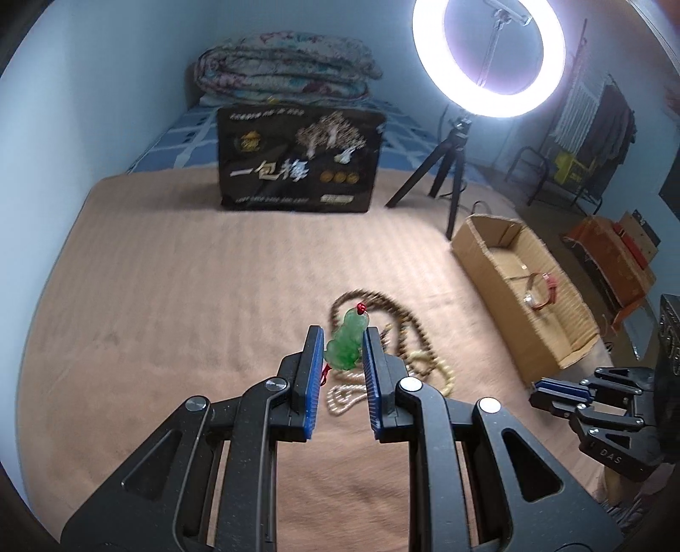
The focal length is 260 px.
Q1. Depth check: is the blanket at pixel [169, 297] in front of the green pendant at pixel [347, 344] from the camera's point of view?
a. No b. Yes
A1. a.

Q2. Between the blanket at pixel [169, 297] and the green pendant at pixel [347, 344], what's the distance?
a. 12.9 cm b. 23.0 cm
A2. b.

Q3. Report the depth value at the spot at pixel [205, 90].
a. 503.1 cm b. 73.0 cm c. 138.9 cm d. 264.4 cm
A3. b.

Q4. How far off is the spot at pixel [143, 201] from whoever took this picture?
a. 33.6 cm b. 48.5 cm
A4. a.

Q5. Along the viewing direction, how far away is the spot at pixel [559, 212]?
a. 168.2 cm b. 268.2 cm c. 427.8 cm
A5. a.

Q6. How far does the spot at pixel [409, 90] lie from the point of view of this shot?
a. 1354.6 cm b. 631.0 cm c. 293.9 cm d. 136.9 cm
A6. d.

